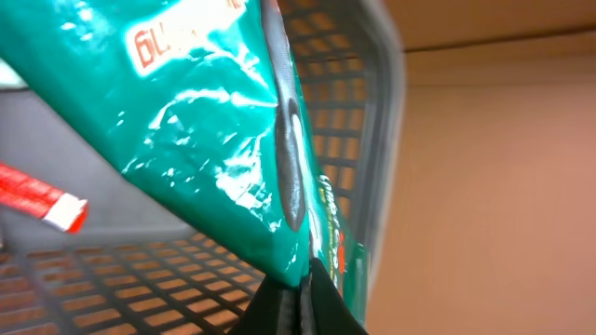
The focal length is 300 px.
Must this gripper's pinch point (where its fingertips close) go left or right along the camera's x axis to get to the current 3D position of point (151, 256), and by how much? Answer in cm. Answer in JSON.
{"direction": "left", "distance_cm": 15.7}

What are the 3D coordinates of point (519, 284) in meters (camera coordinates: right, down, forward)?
(0.350, 0.184, 0.475)

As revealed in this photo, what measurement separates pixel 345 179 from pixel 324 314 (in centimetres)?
30.2

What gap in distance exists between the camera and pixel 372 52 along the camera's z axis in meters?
0.328

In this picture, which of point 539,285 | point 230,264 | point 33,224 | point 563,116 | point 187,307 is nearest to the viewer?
point 187,307

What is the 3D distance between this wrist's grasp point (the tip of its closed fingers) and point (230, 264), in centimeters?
28.1

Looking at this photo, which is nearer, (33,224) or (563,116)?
(33,224)

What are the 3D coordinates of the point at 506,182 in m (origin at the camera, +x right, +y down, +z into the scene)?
(0.367, 0.026, 0.531)

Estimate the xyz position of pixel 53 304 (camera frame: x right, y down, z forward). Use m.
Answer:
(-0.171, 0.095, 0.208)

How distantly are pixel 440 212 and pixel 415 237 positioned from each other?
0.066 meters

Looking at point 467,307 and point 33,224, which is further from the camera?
point 467,307

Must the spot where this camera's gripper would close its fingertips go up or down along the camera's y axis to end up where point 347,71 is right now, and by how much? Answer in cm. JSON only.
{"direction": "up", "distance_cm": 14.6}

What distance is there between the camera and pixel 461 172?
0.571 m

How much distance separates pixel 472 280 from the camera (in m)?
0.507

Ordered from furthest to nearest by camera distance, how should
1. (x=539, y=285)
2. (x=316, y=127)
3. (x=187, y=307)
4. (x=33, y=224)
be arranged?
(x=539, y=285)
(x=316, y=127)
(x=33, y=224)
(x=187, y=307)

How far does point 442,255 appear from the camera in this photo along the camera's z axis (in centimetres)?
54.0

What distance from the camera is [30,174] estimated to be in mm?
272

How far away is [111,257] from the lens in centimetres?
29.6

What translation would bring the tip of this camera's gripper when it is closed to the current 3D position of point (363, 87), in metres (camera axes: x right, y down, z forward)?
(0.076, -0.127, 0.255)

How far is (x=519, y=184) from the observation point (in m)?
0.520

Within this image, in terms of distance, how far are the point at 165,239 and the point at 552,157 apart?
2.043 ft

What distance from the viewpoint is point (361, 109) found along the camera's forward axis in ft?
1.172

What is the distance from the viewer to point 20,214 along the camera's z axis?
10.52 inches

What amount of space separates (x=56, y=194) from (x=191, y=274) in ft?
0.488

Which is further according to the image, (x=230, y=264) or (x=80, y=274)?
(x=230, y=264)

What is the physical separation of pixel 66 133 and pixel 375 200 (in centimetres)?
32.5

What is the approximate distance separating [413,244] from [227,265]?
1.230 ft
